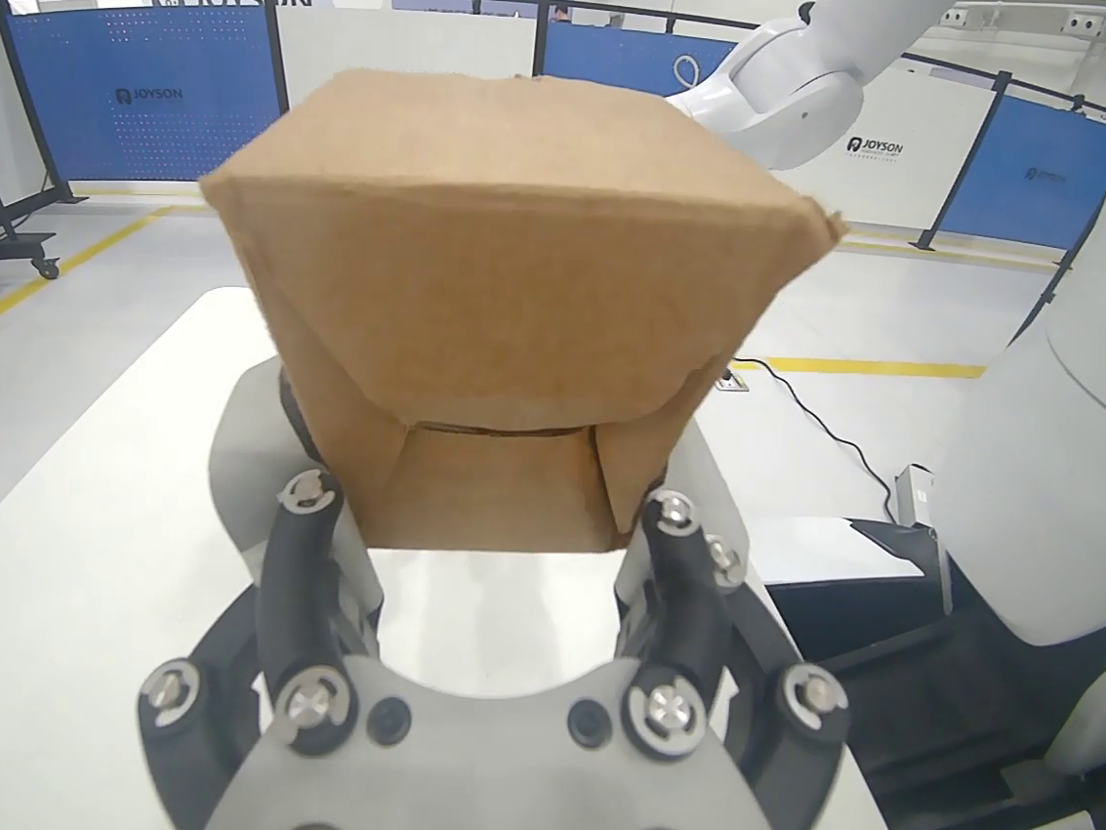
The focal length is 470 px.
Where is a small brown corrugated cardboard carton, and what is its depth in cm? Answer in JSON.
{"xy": [506, 286], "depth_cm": 5.8}
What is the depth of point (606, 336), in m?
0.064
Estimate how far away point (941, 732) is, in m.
0.501
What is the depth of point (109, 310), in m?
1.782
